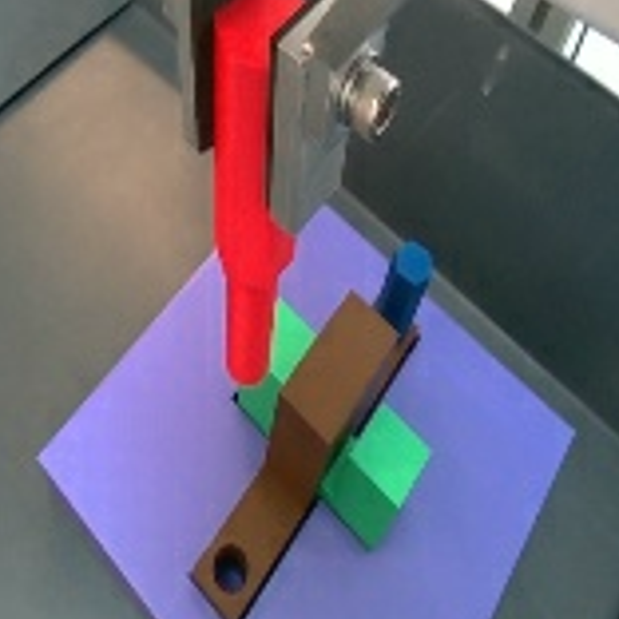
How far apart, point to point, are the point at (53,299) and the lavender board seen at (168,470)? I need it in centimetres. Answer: 15.9 centimetres
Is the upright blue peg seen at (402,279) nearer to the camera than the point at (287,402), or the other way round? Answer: the point at (287,402)
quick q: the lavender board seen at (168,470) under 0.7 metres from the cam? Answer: yes
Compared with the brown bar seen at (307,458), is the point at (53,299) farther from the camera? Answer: yes
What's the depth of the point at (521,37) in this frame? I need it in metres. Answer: 0.395 metres
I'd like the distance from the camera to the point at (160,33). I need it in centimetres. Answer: 56.7 centimetres
